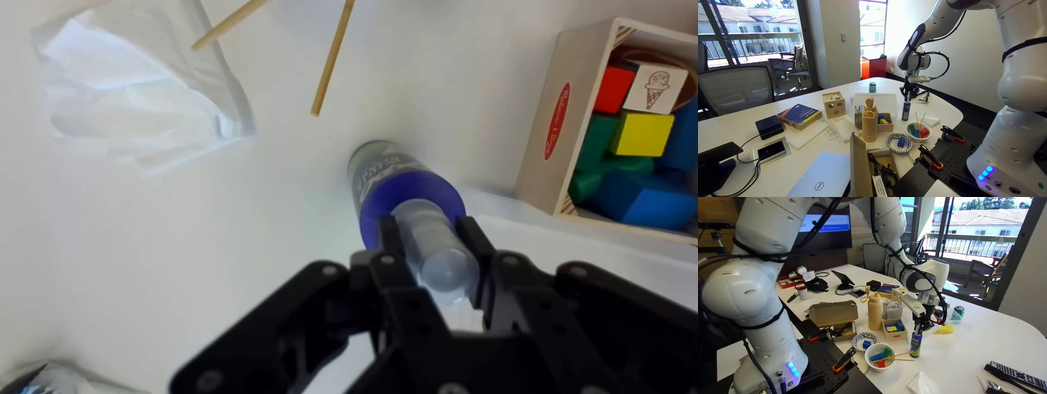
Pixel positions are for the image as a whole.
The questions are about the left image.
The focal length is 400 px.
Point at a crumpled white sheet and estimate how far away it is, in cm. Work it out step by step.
Pixel: (136, 103)
Edges: (50, 114), (222, 54)
Size in pixels = √((222 - 50)² + (114 - 54)²) = 182 px
Real size ≈ 13.6 cm
Depth = focal length × real size / size in pixels = 400 × 13.6 / 182 = 29.9 cm
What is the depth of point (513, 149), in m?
0.345
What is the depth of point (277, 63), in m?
0.309
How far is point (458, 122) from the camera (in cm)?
33.4
